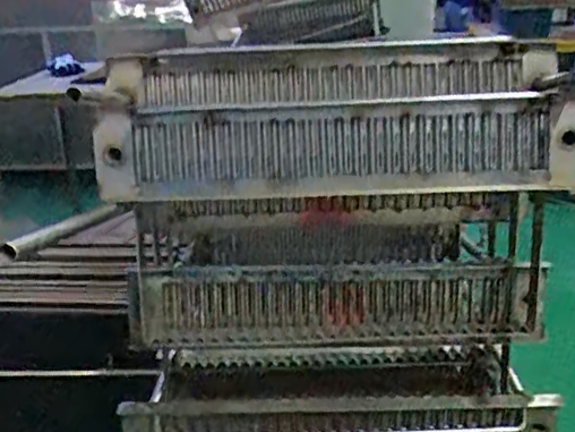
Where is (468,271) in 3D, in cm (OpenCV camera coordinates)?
(18.1, 5.6, 66.6)

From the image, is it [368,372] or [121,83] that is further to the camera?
[368,372]

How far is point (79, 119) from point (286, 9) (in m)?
1.329

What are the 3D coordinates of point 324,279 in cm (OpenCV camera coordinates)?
(3.7, 6.4, 67.4)

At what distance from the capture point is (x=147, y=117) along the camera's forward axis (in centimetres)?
58.8

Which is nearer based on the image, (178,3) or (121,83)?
(121,83)

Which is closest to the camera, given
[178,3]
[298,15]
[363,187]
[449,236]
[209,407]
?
[363,187]

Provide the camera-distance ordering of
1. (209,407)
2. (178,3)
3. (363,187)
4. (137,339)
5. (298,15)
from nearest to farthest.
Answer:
1. (363,187)
2. (209,407)
3. (137,339)
4. (298,15)
5. (178,3)

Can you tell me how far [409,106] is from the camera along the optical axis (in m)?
0.560

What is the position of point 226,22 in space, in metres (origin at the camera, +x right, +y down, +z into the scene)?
(-0.163, -0.523, 1.808)

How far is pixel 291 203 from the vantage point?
0.721m

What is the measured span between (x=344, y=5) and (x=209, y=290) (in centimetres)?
96.3

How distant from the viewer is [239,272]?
688 mm

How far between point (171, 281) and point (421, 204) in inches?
10.69

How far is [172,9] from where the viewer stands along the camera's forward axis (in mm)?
2540

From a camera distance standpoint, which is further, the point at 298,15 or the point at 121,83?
the point at 298,15

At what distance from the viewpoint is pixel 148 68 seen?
24.11 inches

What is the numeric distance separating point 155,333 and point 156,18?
7.208 ft

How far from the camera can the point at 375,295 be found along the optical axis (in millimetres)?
685

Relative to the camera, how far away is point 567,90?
1.850 ft

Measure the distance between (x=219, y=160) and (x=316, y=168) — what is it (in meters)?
0.089

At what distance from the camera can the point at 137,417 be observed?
25.24 inches

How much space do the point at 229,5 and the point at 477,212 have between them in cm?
123.9
